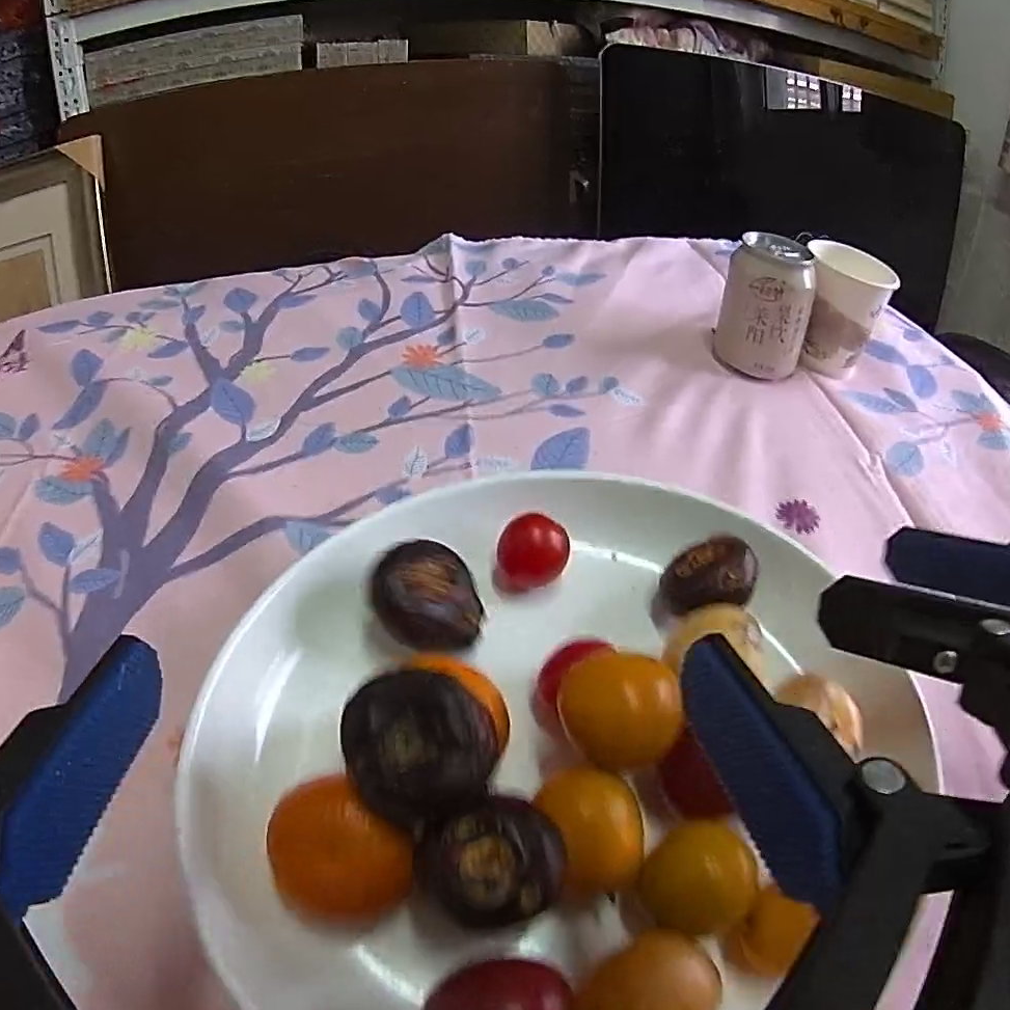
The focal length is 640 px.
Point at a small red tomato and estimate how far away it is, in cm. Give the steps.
Pixel: (531, 548)
Endpoints: (533, 512), (533, 589)
Apparent span = 589 - 512 = 77 px
True span ~ 3.1 cm
Depth = focal length * true span / apparent span = 640 * 3.1 / 77 = 25.8 cm
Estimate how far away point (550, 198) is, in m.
1.063
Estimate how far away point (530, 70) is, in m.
0.934
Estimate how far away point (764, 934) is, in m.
0.121
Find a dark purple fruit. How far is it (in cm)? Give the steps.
Pixel: (425, 579)
Endpoints: (375, 618), (475, 583)
Apparent span = sqrt((475 - 375)**2 + (618 - 583)**2) = 106 px
True span ~ 3.8 cm
Depth = focal length * true span / apparent span = 640 * 3.8 / 106 = 22.9 cm
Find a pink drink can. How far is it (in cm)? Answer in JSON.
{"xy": [765, 306], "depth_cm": 36.3}
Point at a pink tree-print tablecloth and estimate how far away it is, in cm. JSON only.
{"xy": [221, 404], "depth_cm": 38.5}
